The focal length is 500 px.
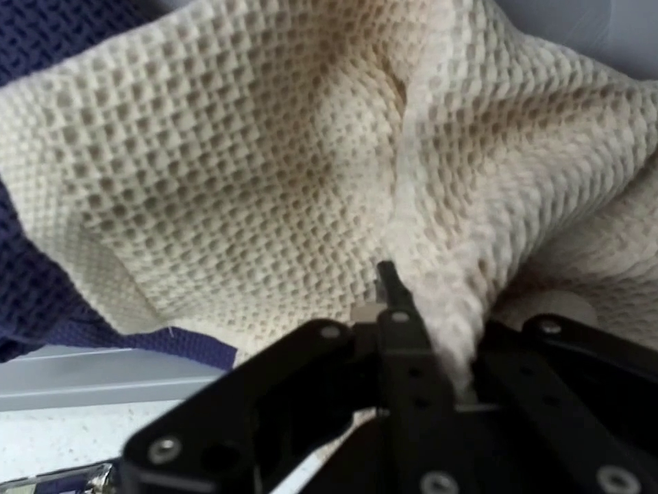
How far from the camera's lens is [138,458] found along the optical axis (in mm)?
81

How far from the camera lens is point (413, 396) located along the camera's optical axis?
8.9cm

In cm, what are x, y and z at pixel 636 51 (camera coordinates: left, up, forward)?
(-9.5, 6.0, 15.7)

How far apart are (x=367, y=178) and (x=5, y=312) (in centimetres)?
11.3

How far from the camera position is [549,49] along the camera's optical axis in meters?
0.138

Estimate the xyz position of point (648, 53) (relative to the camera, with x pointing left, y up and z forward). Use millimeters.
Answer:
(-98, 59, 156)

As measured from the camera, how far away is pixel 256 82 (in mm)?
130

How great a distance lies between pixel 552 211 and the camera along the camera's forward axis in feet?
0.435

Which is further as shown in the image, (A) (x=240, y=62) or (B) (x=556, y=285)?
(B) (x=556, y=285)

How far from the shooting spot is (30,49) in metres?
0.140

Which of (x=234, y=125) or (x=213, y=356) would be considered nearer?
(x=234, y=125)

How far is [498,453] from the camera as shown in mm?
86

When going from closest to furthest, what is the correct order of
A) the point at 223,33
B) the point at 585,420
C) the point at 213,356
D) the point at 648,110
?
1. the point at 585,420
2. the point at 223,33
3. the point at 648,110
4. the point at 213,356

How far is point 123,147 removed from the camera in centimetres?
12.1

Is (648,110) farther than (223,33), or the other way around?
(648,110)

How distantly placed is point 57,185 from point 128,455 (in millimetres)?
71

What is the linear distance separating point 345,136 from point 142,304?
0.079 metres

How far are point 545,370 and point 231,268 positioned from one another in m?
0.088

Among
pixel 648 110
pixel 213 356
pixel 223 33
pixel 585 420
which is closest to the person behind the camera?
pixel 585 420

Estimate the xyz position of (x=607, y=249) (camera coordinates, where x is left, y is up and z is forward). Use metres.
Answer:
(-0.084, -0.001, 0.153)

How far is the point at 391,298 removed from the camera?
0.420 feet

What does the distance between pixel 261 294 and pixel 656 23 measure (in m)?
0.144
